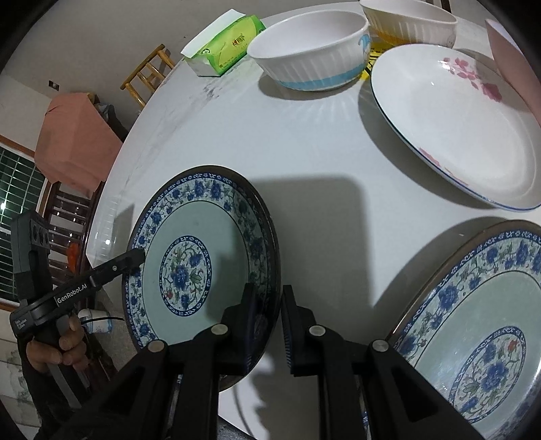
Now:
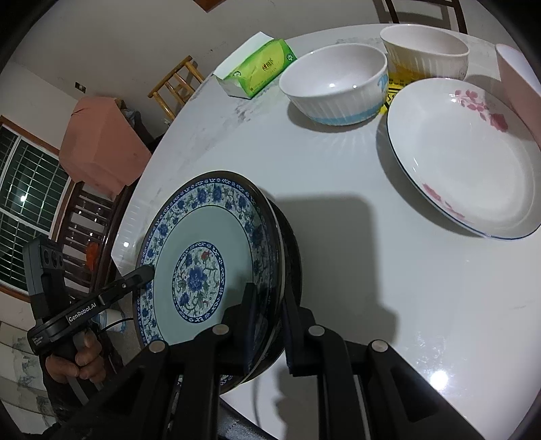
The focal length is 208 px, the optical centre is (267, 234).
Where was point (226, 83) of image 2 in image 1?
[195, 62]
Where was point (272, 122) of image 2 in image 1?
[242, 96]
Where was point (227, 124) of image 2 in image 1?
[195, 103]
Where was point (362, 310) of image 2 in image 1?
[356, 299]
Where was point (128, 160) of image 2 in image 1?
[103, 156]
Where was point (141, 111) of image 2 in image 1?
[114, 104]
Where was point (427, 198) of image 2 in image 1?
[427, 162]
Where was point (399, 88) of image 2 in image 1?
[382, 56]
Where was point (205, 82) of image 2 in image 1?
[176, 67]
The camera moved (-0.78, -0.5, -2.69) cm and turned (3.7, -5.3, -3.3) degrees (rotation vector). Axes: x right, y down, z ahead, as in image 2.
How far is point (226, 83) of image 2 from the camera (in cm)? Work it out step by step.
Same point in image 1: (195, 62)
Lens distortion: too large to triangulate
Depth by eye ≈ 30.8 cm
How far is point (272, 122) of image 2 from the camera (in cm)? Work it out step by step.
Same point in image 1: (242, 96)
Lens distortion: too large to triangulate
Depth by eye ≈ 25.4 cm
